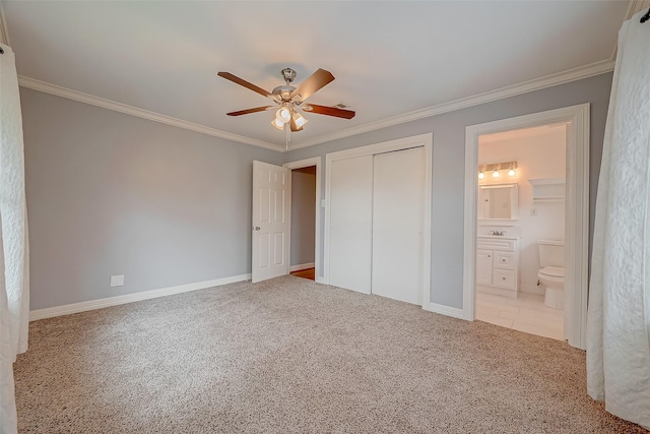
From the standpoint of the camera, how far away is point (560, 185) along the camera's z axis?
371 cm

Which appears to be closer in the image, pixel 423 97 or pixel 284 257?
pixel 423 97

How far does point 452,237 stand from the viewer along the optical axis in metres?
2.91

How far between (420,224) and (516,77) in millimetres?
1703

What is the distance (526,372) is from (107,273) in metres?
4.21

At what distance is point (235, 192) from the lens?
4.21 m

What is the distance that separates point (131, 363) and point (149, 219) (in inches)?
77.6

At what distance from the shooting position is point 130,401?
1519mm

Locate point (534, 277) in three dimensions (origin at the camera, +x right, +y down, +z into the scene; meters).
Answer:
(3.11, 0.90, 3.84)

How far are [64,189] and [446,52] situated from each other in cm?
397

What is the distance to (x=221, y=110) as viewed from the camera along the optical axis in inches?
125

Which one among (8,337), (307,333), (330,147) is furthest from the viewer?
(330,147)

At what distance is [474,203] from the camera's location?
2.76 m

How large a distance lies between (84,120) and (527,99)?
467cm

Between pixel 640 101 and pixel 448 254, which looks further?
pixel 448 254

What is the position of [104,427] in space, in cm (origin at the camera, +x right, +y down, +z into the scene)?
(-114, 108, 133)

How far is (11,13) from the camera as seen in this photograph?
5.50 ft

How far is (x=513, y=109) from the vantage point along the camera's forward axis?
2.57m

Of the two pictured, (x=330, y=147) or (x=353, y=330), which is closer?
(x=353, y=330)

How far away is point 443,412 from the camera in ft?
4.84

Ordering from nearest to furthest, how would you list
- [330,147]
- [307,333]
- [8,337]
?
[8,337] → [307,333] → [330,147]

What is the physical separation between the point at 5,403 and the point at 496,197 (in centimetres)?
526

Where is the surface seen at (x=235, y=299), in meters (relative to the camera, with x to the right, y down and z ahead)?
(-1.17, 1.07, 3.36)
